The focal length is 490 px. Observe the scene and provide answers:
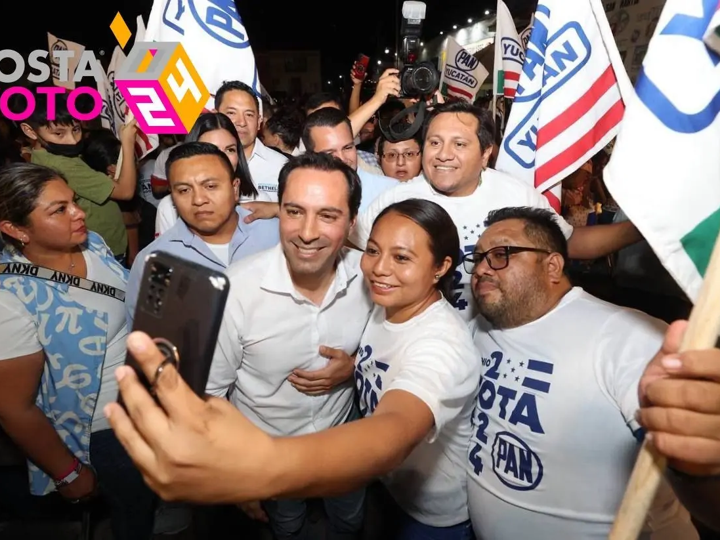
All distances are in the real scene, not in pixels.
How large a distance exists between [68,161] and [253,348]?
2675mm

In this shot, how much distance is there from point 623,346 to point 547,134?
1.66 m

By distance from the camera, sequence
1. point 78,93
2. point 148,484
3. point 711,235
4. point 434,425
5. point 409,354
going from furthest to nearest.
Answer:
point 78,93
point 409,354
point 434,425
point 711,235
point 148,484

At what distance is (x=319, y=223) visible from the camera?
6.57ft

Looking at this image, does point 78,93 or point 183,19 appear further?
point 78,93

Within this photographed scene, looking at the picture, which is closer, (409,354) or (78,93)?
(409,354)

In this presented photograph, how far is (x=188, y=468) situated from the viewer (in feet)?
2.50

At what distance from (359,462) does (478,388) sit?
1.05 metres

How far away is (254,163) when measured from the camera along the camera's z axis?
375 centimetres

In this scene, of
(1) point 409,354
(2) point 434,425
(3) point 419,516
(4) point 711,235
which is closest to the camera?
(4) point 711,235

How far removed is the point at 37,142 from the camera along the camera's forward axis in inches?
166

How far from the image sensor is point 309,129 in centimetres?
344

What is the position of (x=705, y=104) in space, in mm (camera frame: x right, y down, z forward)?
(825, -394, 1161)

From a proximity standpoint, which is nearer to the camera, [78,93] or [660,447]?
[660,447]

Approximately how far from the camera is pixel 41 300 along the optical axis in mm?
2022

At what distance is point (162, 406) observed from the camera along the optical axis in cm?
79

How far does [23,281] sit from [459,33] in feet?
86.9

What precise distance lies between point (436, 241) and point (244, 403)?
3.80 feet

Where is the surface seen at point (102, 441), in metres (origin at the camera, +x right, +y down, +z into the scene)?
(-1.20, 0.80, 2.30)

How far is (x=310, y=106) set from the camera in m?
4.67

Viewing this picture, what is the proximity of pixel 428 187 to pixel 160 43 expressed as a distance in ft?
8.50

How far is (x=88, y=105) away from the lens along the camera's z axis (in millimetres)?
7429

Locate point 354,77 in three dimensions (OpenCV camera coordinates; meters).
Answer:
(-0.06, -2.08, 5.28)
